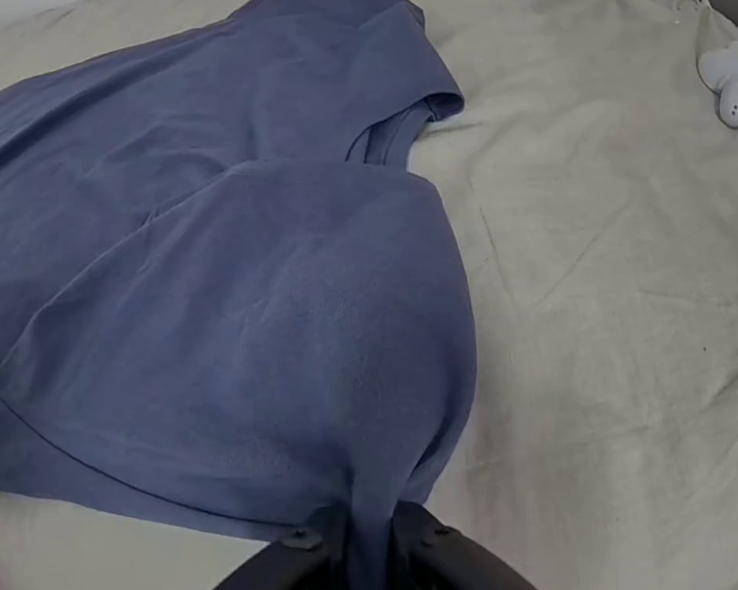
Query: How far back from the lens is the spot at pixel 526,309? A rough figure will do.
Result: 20 centimeters
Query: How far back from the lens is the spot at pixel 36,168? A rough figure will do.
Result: 28 centimeters
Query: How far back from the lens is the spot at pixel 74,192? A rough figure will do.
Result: 25 centimeters
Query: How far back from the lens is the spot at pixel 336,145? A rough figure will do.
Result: 25 centimeters
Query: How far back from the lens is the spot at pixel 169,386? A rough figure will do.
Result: 16 centimeters
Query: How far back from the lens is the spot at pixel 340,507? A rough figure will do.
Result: 10 centimeters
